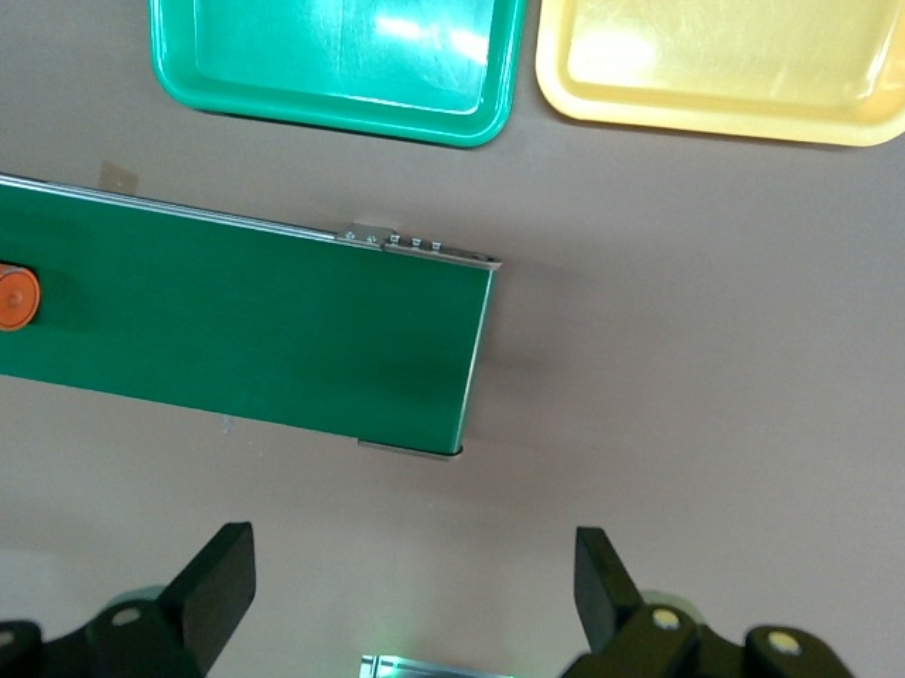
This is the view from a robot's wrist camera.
| the yellow tray at 778,69 from gripper fingertips | 41 centimeters |
